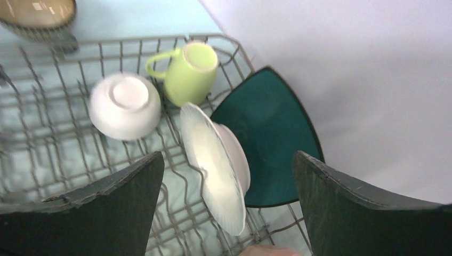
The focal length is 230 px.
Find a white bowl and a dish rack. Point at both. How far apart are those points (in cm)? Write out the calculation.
White bowl: pixel (124, 109), depth ~ 32.4 cm
Dish rack: pixel (58, 156), depth ~ 32.2 cm
Gap in the image plane ~ 11.5 cm
Depth gap = 32.4 - 32.2 = 0.2 cm
Straight-line distance = sqrt(gap in the image plane**2 + depth gap**2) = sqrt(11.5**2 + 0.2**2) = 11.5 cm
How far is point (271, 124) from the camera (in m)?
0.309
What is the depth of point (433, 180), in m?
0.359
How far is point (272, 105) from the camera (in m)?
0.302
